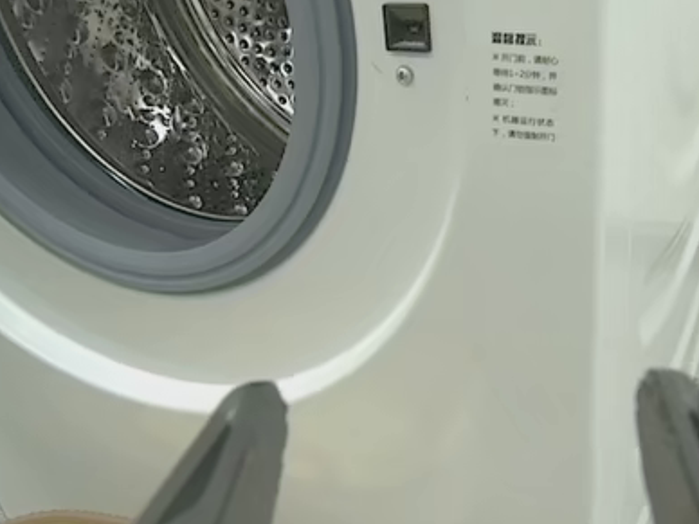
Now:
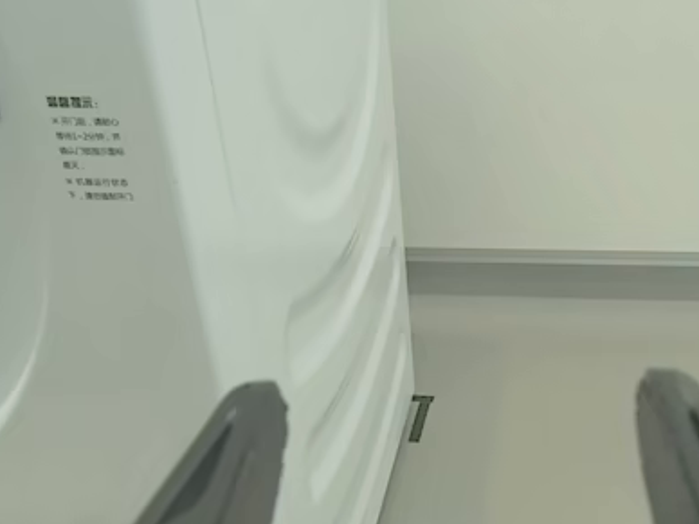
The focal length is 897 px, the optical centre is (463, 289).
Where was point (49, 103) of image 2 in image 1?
[493, 39]
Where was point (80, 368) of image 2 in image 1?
[463, 305]
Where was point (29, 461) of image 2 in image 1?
[394, 389]
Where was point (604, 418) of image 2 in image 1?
out of view
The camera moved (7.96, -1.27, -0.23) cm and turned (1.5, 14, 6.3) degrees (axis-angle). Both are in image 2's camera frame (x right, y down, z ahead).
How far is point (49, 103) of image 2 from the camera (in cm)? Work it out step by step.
Same point in image 1: (493, 39)
Lens distortion: small
With the camera's turn undone = (493, 39) rotated by (-1.5, -14, -6.3) degrees = (245, 69)
Disparity in x = 245 − 49 = 196 px
Pixels from centre = 245 − 463 = -218 px
Depth = (focal length × move right − pixels from centre × move ahead) ÷ disparity = (897 × 7.96 − (-218) × (-0.23)) ÷ 196 = (7140.12 − 50.14) ÷ 196 = 7089.98 ÷ 196 = 36.2 cm
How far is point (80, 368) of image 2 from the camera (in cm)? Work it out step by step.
Same point in image 1: (463, 305)
Lens distortion: small
With the camera's turn undone = (463, 305) rotated by (-1.5, -14, -6.3) degrees = (243, 342)
Disparity in x = 243 − 80 = 163 px
Pixels from centre = 243 − 463 = -220 px
Depth = (focal length × move right − pixels from centre × move ahead) ÷ disparity = (897 × 7.96 − (-220) × (-0.23)) ÷ 163 = (7140.12 − 50.6) ÷ 163 = 7089.52 ÷ 163 = 43.5 cm
